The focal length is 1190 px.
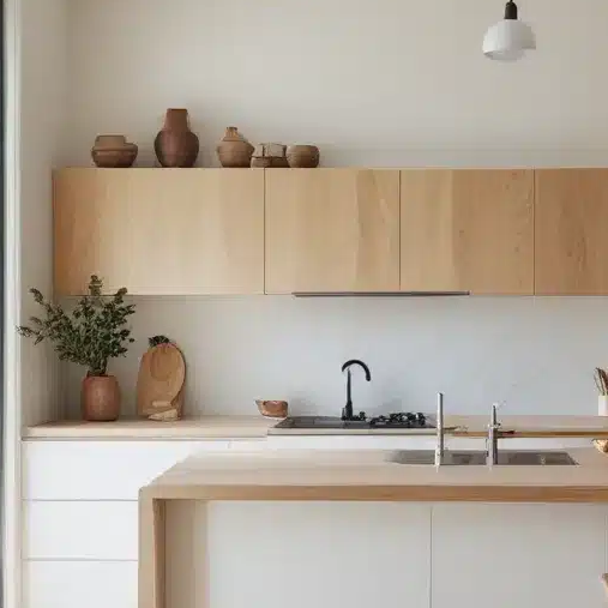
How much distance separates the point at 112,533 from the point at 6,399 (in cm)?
68

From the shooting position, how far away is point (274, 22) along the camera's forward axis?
5.60 metres

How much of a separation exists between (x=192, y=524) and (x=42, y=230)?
228 cm

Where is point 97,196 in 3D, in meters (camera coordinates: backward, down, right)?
(-5.33, -0.47, -0.89)

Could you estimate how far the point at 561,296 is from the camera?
5.39 metres

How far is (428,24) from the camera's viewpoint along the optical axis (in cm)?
555

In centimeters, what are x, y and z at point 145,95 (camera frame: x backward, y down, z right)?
(-565, -97, -73)

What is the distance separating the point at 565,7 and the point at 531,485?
3144 millimetres

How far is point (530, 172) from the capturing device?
16.9ft

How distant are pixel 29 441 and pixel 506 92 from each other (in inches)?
103

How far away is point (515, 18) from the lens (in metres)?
3.84

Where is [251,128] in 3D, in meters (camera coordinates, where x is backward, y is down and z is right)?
(-5.61, -0.81, -0.24)

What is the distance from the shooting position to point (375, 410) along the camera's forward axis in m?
5.58

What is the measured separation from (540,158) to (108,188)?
6.44 ft

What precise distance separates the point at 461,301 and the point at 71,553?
6.75 feet

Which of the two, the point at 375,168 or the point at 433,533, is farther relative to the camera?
the point at 375,168

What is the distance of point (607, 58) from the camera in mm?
5489

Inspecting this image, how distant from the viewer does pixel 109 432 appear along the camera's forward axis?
497 cm

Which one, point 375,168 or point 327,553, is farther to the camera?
point 375,168

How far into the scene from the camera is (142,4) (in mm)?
5642

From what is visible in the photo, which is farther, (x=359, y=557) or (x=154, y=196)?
(x=154, y=196)
